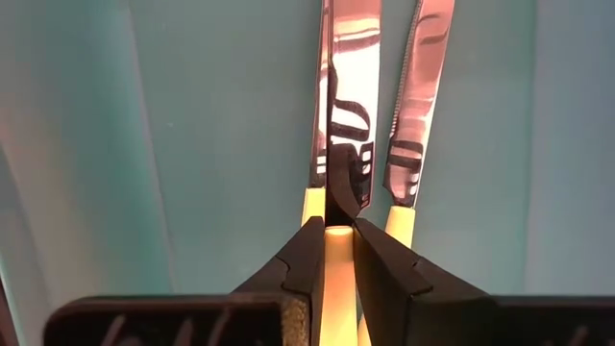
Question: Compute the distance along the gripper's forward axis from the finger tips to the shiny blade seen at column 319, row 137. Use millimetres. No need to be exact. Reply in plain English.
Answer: About 22mm along the axis.

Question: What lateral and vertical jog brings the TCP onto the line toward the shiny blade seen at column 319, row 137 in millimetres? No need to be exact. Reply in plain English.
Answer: 7mm left and 28mm up, roughly.

